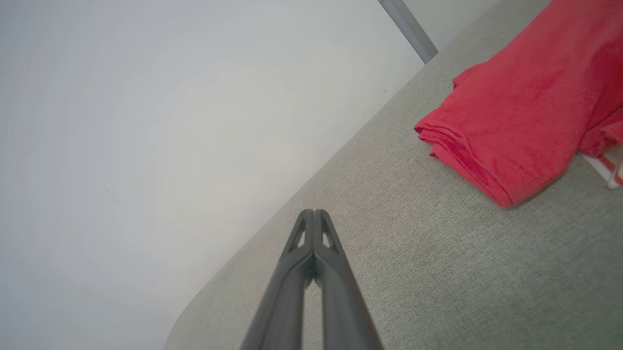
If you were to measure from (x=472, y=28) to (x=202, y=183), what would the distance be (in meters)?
0.628

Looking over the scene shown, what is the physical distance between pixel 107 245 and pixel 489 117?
85.3 centimetres

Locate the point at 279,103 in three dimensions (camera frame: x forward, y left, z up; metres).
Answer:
(0.555, 0.072, 0.166)

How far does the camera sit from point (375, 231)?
0.231 metres

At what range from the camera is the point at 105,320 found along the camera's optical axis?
0.732 metres

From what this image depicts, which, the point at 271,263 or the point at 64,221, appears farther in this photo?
the point at 64,221

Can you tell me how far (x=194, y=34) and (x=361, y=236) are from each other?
19.93 inches

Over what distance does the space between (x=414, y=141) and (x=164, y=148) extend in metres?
0.552

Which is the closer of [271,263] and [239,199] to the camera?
[271,263]

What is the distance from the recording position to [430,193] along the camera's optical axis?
0.209 meters

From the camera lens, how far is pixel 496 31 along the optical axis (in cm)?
28.9

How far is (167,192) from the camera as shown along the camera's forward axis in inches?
24.02

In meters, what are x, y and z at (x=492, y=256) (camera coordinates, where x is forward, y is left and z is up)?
(0.149, -0.116, -0.052)

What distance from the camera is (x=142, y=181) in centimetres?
59.0

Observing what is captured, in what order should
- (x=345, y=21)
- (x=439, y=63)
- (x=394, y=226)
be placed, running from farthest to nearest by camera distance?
1. (x=345, y=21)
2. (x=439, y=63)
3. (x=394, y=226)

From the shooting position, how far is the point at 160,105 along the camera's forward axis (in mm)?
523

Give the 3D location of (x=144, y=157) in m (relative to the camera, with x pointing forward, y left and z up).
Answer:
(0.568, 0.396, 0.041)

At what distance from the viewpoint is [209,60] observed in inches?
19.75

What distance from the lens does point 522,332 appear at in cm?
12.1

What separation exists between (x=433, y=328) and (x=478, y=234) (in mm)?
70

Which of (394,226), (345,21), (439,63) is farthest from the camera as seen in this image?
(345,21)

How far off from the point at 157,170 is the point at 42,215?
326 millimetres

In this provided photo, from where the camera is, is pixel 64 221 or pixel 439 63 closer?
pixel 439 63
